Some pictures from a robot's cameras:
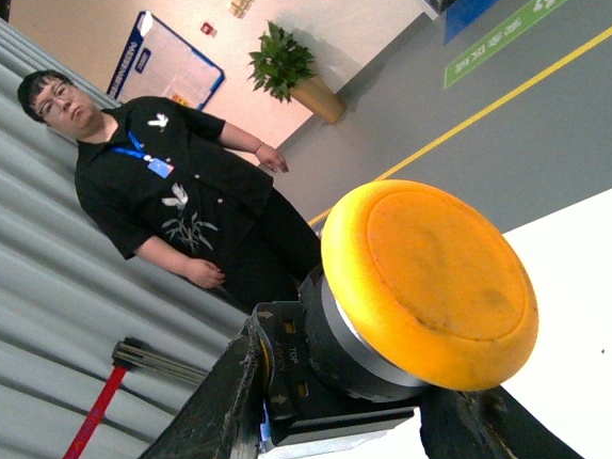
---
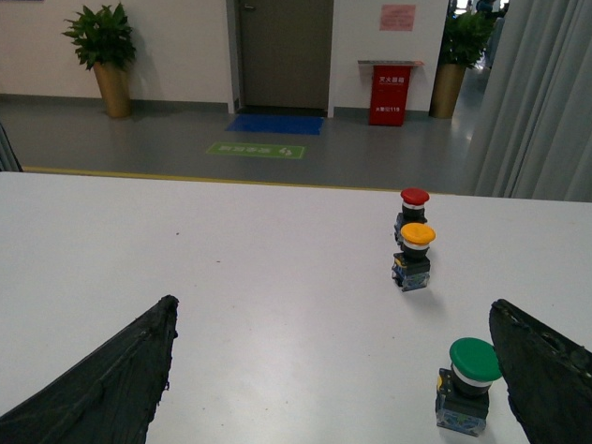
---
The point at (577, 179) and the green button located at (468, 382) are 1.12 metres apart.
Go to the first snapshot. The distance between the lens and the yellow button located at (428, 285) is 0.07 metres.
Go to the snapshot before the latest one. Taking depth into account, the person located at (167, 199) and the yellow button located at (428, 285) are 1.27 metres apart.
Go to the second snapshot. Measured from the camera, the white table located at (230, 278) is 0.45 metres away.
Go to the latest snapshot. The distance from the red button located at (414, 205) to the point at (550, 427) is 0.42 metres.
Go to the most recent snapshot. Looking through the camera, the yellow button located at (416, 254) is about 0.41 metres away.
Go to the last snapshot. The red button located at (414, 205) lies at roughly 0.48 metres from the camera.
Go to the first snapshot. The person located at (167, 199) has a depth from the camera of 1.26 metres.
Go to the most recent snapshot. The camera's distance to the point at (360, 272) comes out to 0.47 metres.
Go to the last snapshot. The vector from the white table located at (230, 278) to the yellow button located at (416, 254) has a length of 0.22 metres.
